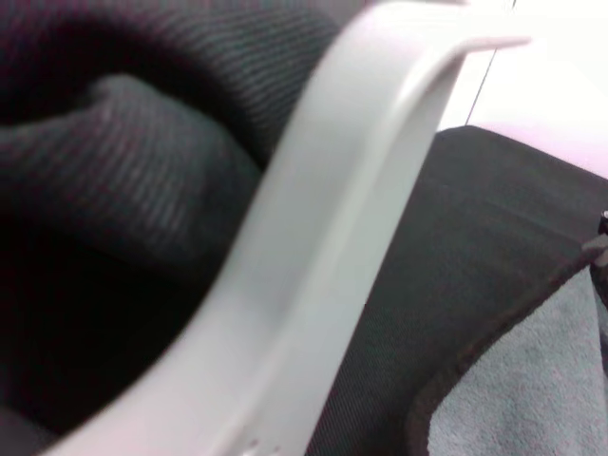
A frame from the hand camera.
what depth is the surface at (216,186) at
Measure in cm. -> about 6.9 cm
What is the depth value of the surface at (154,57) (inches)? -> about 3.0 in
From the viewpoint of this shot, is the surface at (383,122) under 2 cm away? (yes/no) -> no
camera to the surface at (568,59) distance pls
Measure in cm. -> about 72.8 cm
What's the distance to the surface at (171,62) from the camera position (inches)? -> about 3.0 in
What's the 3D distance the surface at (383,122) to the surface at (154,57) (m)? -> about 0.042 m
